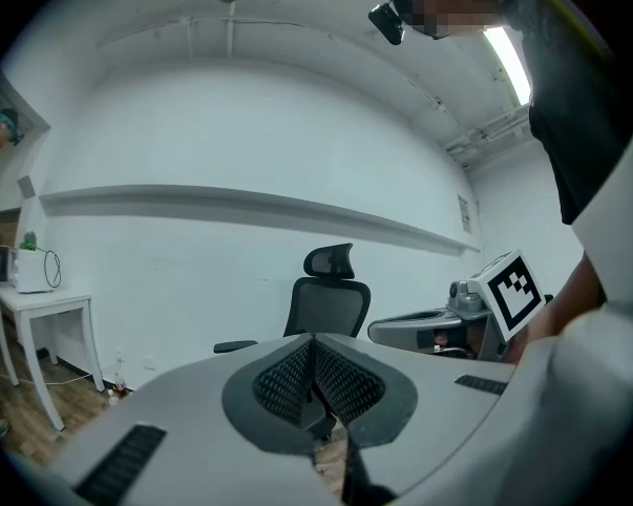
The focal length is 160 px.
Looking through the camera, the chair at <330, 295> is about 73 centimeters away.
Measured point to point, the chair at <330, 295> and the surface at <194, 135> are 123 centimeters apart.
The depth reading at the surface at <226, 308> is 82 centimeters.
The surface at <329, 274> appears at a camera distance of 78 centimeters.
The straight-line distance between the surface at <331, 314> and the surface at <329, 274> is 20 centimeters.
